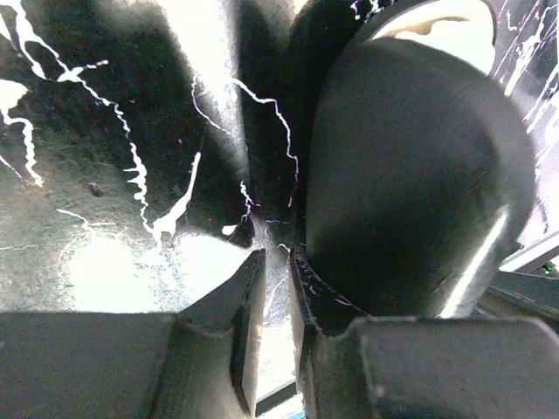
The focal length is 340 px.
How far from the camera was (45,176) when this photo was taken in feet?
0.304

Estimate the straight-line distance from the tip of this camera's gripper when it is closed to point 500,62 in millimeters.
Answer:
136

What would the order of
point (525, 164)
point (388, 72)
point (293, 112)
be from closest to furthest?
1. point (525, 164)
2. point (388, 72)
3. point (293, 112)

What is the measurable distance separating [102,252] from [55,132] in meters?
0.046

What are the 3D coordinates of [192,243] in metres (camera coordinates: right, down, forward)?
(-0.035, 0.012, 0.134)

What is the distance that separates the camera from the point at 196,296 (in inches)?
6.16

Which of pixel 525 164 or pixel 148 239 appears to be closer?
pixel 525 164

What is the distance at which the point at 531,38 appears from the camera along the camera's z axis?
0.155 metres

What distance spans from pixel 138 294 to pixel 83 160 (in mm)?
65

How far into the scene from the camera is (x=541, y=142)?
9.05 inches

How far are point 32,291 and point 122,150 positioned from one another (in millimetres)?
60

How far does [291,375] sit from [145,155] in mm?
237

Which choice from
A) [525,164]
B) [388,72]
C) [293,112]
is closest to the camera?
[525,164]

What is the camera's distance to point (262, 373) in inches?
9.75

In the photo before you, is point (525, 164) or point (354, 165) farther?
point (354, 165)

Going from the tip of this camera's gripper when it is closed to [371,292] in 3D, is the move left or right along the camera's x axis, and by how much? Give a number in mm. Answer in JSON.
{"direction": "right", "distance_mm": 30}

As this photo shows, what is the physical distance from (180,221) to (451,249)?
3.51 inches

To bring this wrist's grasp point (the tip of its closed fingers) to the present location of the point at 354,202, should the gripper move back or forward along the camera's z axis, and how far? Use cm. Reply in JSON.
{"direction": "back", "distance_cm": 4.4}

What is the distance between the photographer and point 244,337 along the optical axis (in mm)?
68

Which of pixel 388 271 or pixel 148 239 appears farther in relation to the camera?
pixel 148 239

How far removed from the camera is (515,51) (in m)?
0.156

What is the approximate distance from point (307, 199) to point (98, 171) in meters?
0.083

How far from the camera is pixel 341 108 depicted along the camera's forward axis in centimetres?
10.7

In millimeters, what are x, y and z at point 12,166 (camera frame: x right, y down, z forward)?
(-69, -12, 87)

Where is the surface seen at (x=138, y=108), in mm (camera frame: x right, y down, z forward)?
(-39, -29, 93)

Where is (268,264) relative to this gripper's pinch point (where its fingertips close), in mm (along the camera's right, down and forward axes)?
(-4, 6, 18)

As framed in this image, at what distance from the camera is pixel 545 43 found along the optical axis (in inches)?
6.38
